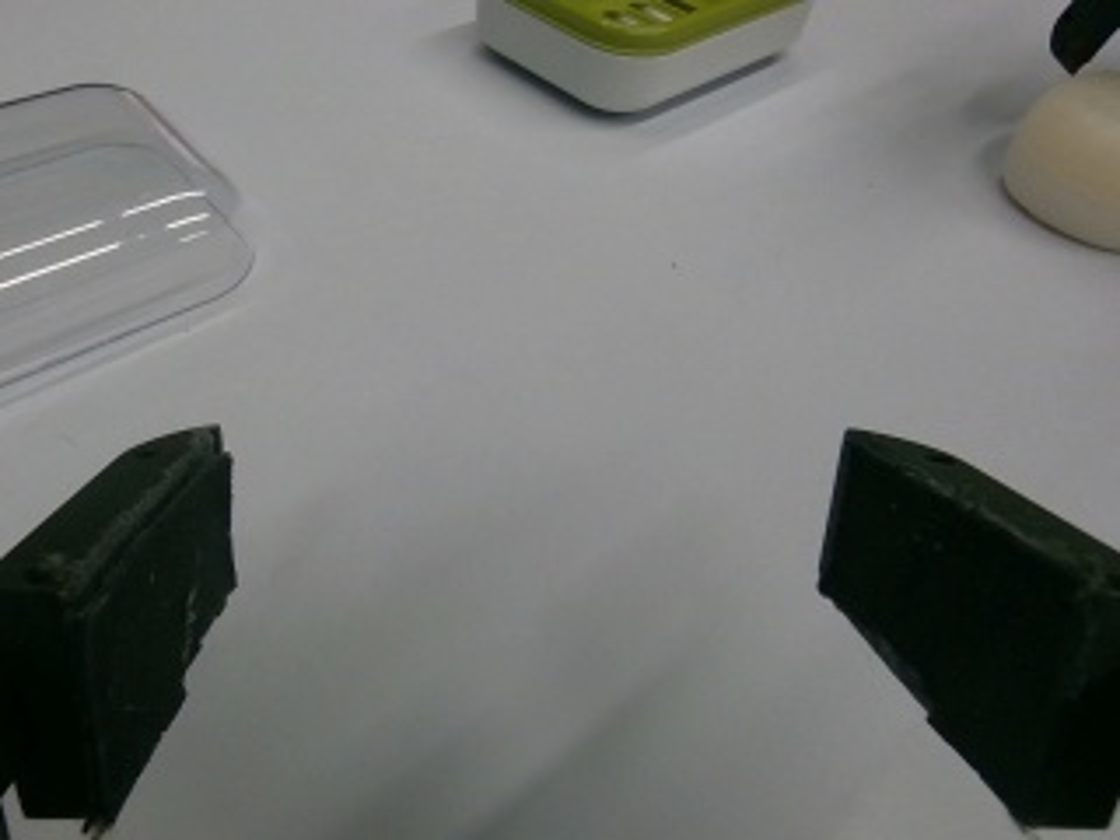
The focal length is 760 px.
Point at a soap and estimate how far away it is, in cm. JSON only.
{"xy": [1104, 166], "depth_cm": 24.5}
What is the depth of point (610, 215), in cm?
25.6
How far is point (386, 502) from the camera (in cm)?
17.9
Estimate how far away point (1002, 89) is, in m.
0.34
